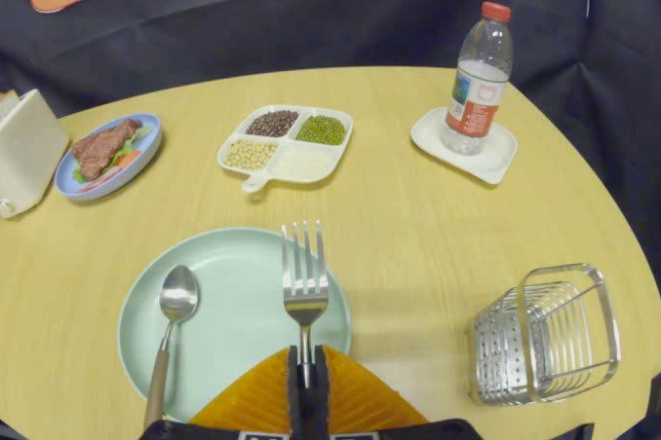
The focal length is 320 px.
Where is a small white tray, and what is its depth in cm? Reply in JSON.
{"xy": [292, 151], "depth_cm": 39.4}
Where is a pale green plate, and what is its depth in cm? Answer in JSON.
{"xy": [241, 326], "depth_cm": 24.7}
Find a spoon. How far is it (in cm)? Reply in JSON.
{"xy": [179, 290], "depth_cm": 26.3}
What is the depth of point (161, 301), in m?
0.254
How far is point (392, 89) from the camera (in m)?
0.526
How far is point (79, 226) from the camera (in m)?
0.344
